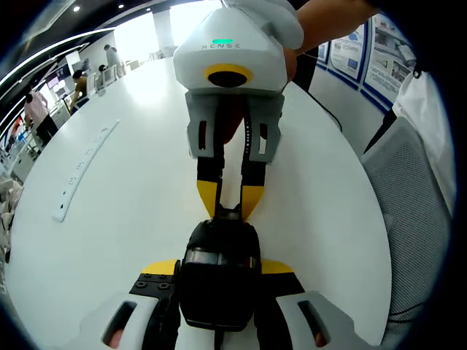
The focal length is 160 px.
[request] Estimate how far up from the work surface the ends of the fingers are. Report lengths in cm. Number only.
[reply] 3.5
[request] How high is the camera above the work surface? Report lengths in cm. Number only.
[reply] 16.3
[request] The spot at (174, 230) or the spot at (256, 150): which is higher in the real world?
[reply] spot at (256, 150)
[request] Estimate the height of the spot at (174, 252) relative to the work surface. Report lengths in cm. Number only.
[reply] 0.0
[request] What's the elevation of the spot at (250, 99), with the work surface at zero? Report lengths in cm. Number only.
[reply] 10.8
